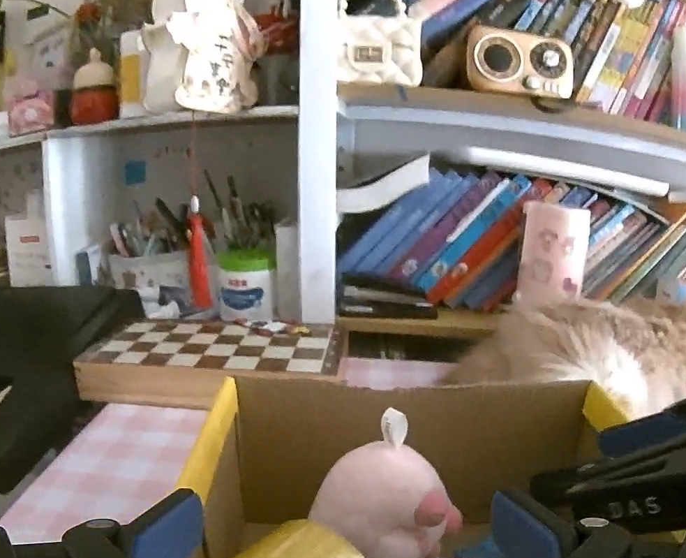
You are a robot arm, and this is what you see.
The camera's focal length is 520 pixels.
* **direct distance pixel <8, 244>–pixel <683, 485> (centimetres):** 92.4
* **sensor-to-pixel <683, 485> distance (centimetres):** 12.2
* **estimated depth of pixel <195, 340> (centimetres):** 55.1
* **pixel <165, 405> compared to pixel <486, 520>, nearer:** pixel <486, 520>
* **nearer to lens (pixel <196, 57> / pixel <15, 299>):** pixel <196, 57>
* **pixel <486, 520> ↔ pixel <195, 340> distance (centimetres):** 36.1
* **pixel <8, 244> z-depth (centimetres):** 75.0
